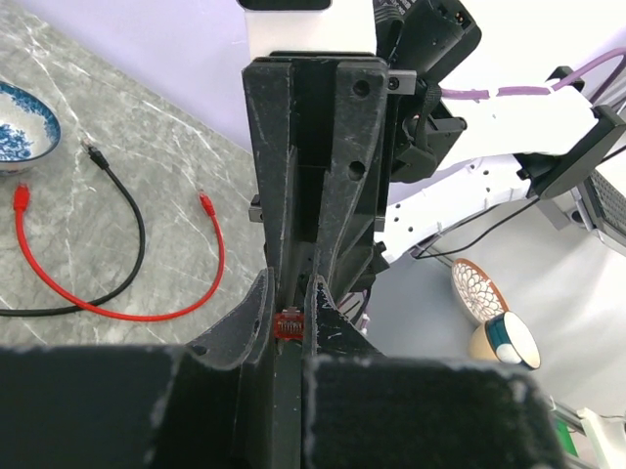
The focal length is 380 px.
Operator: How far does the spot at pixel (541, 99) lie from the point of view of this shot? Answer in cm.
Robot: 35.8 centimeters.
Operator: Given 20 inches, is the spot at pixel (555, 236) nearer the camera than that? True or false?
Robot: False.
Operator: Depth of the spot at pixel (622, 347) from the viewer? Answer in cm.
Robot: 120.4 centimeters.
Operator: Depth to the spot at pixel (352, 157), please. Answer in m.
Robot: 0.163 meters.
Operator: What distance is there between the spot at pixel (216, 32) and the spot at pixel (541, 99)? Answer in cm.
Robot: 49.9 centimeters.
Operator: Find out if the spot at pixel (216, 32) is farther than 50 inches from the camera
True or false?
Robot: False.
